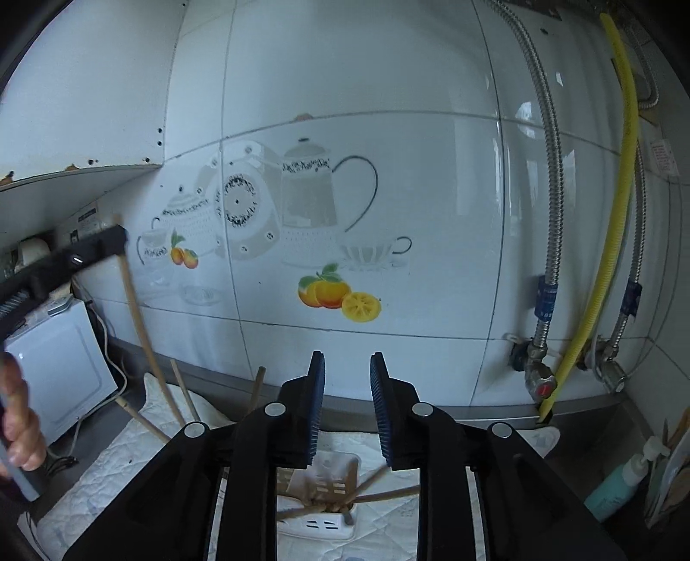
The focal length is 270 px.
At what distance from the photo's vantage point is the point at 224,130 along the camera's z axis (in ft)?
0.89

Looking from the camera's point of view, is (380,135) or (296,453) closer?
(296,453)

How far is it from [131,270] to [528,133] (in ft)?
2.17

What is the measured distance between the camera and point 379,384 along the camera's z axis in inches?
3.69

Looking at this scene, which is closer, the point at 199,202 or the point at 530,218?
the point at 530,218

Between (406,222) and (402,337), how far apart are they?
133 mm

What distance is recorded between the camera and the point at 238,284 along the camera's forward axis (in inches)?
13.36

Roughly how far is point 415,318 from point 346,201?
0.494 ft

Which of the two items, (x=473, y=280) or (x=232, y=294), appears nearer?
(x=473, y=280)

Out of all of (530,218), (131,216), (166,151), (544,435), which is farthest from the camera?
(131,216)

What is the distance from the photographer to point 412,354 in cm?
31.3

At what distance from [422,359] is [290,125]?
31.8 cm

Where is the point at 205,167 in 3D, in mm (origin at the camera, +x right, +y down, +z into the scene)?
(-186, -170, 293)

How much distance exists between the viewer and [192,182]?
0.30 meters

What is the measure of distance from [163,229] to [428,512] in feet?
1.50

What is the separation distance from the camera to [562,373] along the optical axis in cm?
25.1

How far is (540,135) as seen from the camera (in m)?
0.19

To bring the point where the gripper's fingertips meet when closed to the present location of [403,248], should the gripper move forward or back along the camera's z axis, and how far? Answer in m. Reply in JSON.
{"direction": "forward", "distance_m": 0.144}

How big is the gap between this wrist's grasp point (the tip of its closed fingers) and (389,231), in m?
0.18

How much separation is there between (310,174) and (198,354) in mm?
355

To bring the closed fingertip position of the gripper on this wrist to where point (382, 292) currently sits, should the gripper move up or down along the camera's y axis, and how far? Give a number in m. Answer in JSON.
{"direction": "up", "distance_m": 0.038}

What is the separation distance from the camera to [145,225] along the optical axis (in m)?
0.35

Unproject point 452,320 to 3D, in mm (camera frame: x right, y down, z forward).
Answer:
(124, 31, 286)

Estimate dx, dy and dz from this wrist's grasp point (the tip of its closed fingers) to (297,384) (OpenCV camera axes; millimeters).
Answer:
(-18, -3, -36)

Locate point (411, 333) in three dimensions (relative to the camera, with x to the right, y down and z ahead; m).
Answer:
(0.079, 0.046, 0.303)

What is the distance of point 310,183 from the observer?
272 millimetres

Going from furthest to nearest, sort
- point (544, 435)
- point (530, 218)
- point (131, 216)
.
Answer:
1. point (131, 216)
2. point (544, 435)
3. point (530, 218)
